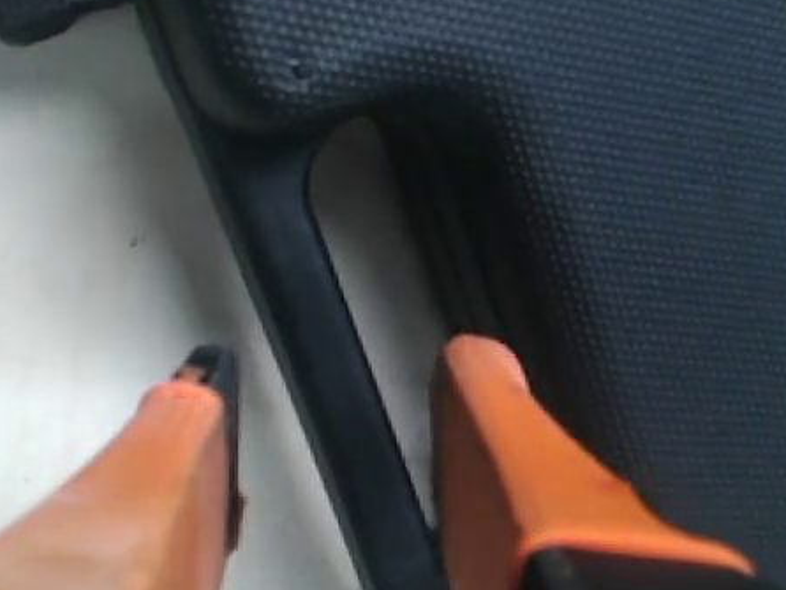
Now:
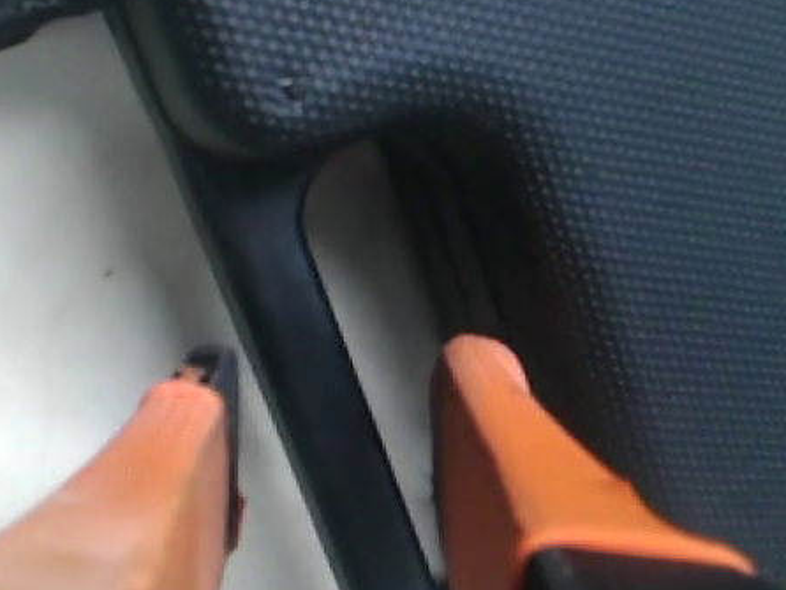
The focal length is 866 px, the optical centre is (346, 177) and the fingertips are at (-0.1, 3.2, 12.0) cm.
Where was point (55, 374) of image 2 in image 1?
[84, 339]
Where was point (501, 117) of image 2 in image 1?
[482, 94]
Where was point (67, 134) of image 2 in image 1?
[98, 119]
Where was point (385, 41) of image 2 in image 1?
[380, 26]
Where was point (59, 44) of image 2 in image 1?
[94, 36]
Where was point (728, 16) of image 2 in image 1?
[685, 4]
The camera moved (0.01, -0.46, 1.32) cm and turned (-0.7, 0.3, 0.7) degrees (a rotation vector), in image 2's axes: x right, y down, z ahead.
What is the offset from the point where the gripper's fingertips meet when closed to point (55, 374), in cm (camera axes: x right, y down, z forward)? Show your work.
Match in image 1: (84, 339)
Lens distortion: small
With the camera's turn undone = (84, 339) rotated by (0.7, -0.3, -0.7) degrees = (82, 332)
Disparity in y = 332 - 374 = -42 px
Pixels from centre = 332 - 177 = 155 px
Depth = (focal length * move down - pixels from centre * move ahead) / disparity = (866 * (-0.46) - 155 * 1.32) / (-42) = (-398.36 - 204.6) / (-42) = -602.96 / (-42) = 14.4 cm
Right of the camera = (x - centre x) * depth / focal length = (55 - 346) * 14.4 / 866 = -4.8 cm
Down from the camera = (y - centre y) * depth / focal length = (374 - 177) * 14.4 / 866 = 3.3 cm
Offset = (right, down, depth) - fingertips = (-4.8, 3.3, 14.4) - (-0.1, 3.2, 12.0) = (-4.7, 0.1, 2.4) cm
Between the fingers? no
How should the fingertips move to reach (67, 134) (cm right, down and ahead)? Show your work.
Match in image 1: (98, 119)
Lens distortion: small
With the camera's turn undone = (98, 119) rotated by (0.7, -0.3, -0.7) degrees = (92, 111)
Disparity in x = 92 - 67 = 25 px
Pixels from centre = 92 - 346 = -254 px
Depth = (focal length * move right - pixels from centre * move ahead) / disparity = (866 * 0.01 - (-254) * 1.32) / 25 = (8.66 - (-335.28)) / 25 = 343.94 / 25 = 13.8 cm
Right of the camera = (x - centre x) * depth / focal length = (67 - 346) * 13.8 / 866 = -4.4 cm
Down from the camera = (y - centre y) * depth / focal length = (134 - 177) * 13.8 / 866 = -0.7 cm
Offset = (right, down, depth) - fingertips = (-4.4, -0.7, 13.8) - (-0.1, 3.2, 12.0) = (-4.3, -3.9, 1.8) cm
Between the fingers? no
